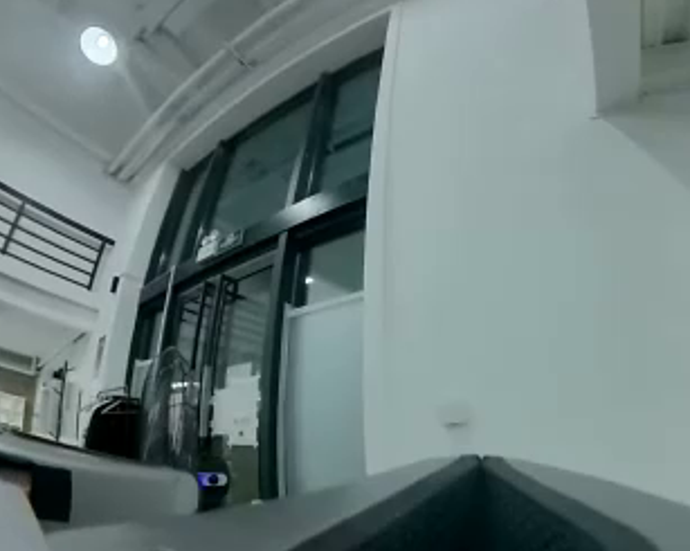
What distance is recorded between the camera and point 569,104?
1.191 meters

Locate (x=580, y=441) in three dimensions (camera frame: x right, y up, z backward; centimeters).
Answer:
(65.1, -50.2, -75.4)

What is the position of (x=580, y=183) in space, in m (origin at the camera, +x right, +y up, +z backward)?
(0.844, 0.371, -1.033)

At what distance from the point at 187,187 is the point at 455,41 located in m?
4.237

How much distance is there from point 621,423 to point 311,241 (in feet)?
7.316

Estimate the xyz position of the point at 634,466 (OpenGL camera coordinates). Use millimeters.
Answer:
(760, -555, -622)

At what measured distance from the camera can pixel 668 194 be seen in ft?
2.604

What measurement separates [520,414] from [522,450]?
11.6 cm

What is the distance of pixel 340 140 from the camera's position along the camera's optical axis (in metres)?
2.985

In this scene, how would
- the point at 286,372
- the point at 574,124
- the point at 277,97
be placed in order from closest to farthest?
the point at 574,124, the point at 286,372, the point at 277,97

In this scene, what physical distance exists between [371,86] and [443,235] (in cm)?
235.2

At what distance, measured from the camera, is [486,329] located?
42.87 inches

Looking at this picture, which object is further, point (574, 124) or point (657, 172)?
point (574, 124)

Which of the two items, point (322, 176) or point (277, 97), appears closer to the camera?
point (322, 176)

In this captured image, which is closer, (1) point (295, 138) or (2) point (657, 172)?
(2) point (657, 172)

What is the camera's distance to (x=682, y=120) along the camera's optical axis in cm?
82.7

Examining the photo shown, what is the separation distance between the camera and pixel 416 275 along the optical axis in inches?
54.11

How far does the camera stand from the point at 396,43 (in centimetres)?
233.6

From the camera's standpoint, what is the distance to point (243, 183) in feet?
12.224

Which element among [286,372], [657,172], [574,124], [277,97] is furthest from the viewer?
[277,97]

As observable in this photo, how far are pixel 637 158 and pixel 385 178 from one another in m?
1.179

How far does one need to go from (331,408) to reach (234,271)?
1.542m

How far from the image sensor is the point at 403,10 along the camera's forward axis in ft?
8.504
